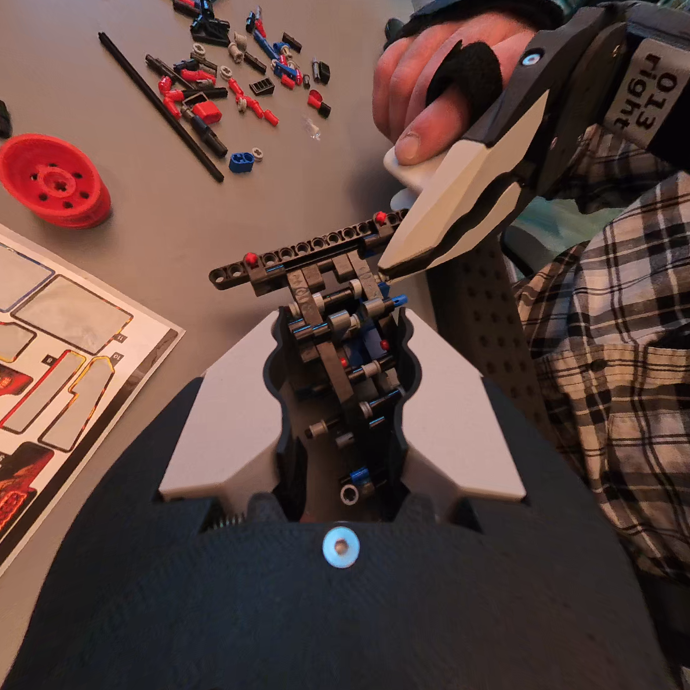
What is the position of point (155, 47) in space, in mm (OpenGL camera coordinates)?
(-116, 182, -179)

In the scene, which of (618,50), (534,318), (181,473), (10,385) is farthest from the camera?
(534,318)

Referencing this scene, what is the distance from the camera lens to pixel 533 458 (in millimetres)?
68

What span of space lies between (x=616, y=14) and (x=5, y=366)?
11.59 inches

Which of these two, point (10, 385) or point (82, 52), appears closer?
point (10, 385)

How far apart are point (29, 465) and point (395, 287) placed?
8.56 inches

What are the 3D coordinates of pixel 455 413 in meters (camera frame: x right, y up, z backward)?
(0.030, -0.018, -0.079)

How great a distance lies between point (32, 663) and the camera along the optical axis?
4.1 centimetres

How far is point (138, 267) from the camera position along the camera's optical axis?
0.474ft

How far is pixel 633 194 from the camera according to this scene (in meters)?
0.31

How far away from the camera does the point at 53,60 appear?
14.8 cm

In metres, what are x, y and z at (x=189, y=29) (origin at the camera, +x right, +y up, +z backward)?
(-0.103, 0.210, -0.194)

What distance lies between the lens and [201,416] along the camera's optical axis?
0.08 m

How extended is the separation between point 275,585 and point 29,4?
0.915ft

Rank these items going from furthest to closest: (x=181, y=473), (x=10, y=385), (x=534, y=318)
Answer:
(x=534, y=318)
(x=10, y=385)
(x=181, y=473)

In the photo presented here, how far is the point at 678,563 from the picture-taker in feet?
0.78

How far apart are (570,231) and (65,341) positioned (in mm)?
2569

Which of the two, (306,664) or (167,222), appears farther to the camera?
(167,222)

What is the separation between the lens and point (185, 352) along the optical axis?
0.15m

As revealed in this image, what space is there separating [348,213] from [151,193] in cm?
12.8

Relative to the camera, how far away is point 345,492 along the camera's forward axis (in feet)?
0.43

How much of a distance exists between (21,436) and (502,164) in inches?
9.02
